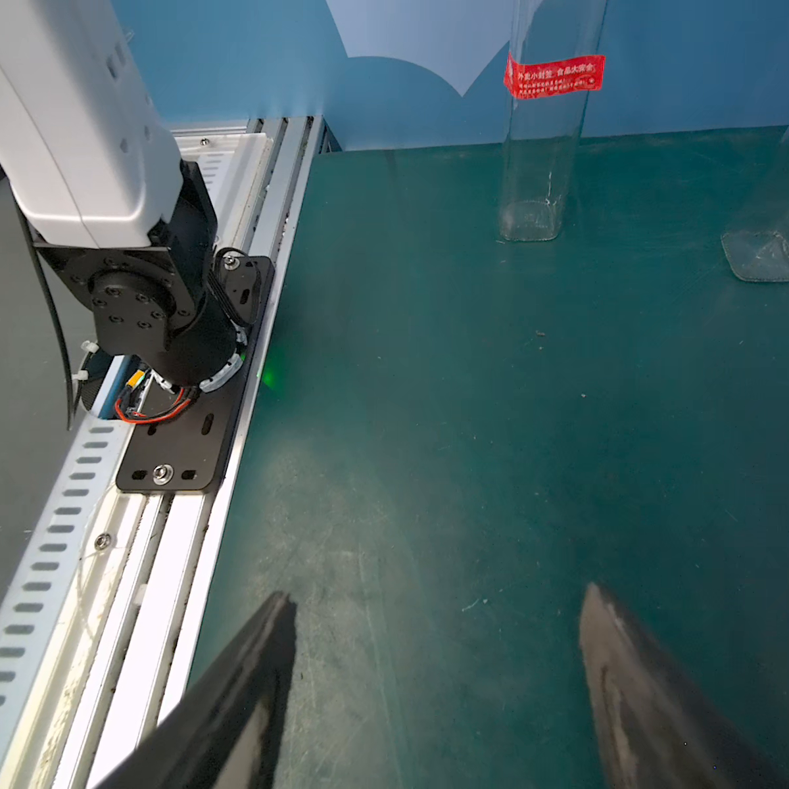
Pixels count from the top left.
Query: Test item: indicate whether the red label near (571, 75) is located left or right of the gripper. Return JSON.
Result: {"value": "right"}
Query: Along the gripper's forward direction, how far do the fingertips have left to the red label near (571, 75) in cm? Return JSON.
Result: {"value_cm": 27.9}
